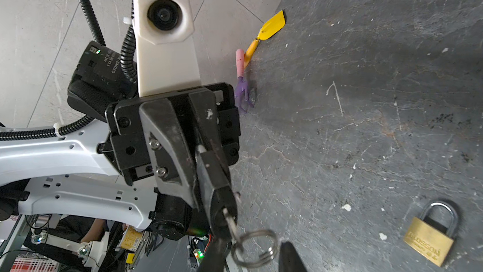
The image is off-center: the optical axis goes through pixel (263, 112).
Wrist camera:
Q: Report x, y, z in millimeters for the brass padlock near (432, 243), relative to the camera, with axes x right, y up, z backward.
A: 171, -111, -221
